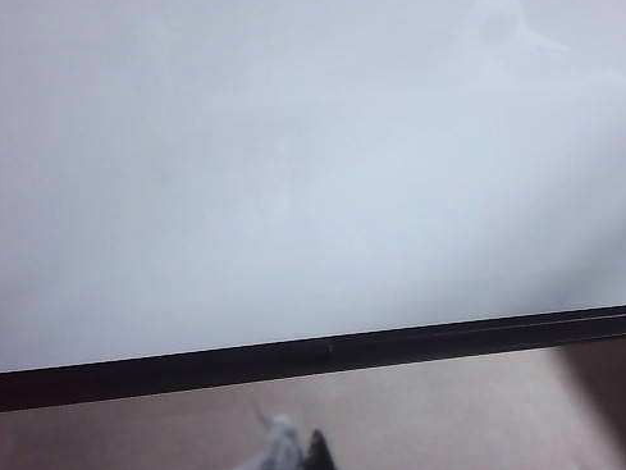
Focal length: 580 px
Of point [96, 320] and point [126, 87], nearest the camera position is point [126, 87].
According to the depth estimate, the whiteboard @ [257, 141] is 39cm from the camera.
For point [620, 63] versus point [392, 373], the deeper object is point [392, 373].
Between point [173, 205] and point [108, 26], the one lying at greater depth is point [173, 205].
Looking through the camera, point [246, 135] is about 39cm away.
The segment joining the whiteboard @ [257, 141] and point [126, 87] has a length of 9cm.
